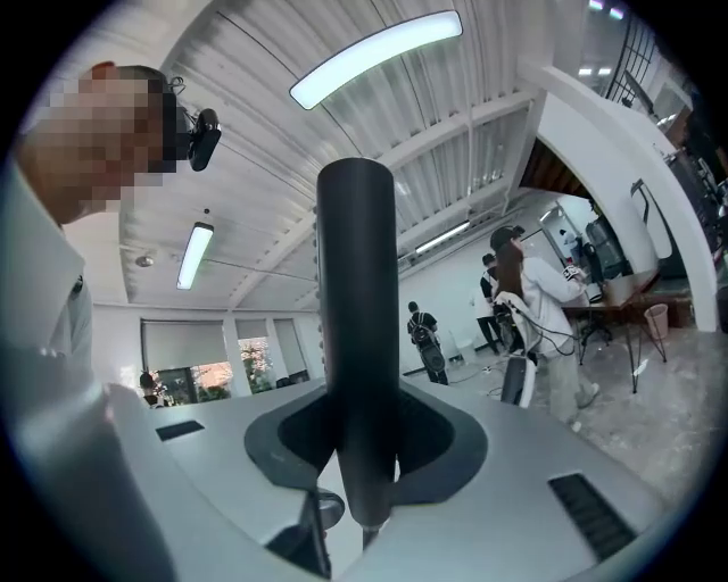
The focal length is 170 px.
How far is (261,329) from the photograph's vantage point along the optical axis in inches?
132.74

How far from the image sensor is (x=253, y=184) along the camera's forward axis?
1.237m

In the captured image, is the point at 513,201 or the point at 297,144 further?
the point at 513,201

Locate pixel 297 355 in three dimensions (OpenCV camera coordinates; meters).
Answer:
(-1.764, 1.529, 3.947)

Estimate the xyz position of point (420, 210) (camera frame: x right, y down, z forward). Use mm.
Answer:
(843, -1355, 2583)

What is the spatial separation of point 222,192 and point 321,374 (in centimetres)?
422.5

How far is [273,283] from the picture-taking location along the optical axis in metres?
3.015

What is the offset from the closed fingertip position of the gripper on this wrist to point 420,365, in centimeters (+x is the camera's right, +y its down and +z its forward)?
(131.4, 176.8, 396.4)

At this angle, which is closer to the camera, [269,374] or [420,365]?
[269,374]

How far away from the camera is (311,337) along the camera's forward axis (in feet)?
14.508

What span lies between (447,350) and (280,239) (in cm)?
410.8

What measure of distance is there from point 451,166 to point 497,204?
69.50 inches

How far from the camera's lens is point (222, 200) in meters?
1.209

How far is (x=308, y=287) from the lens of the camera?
3.731 metres

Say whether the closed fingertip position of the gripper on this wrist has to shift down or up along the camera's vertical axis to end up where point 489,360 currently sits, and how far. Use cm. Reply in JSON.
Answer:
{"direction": "down", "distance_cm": 118.2}

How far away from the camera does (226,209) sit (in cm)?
131.9

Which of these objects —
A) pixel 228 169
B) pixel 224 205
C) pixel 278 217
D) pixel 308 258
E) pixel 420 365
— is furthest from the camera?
pixel 420 365

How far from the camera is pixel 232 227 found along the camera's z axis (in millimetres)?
1539

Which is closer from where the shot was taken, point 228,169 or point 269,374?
point 228,169

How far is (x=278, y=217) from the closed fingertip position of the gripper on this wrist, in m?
2.135

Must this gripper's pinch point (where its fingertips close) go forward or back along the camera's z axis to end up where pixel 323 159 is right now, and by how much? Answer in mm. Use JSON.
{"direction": "forward", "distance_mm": 1211}

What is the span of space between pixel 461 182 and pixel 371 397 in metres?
3.083

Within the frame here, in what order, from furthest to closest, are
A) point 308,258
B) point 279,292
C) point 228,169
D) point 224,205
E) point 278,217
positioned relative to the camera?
point 279,292 > point 308,258 > point 278,217 > point 224,205 > point 228,169

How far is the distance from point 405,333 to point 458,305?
1.501 metres

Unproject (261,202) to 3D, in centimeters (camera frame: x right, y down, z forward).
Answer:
(-109.3, -92.4, 145.9)

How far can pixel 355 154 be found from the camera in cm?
137.4

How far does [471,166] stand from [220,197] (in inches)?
107.81
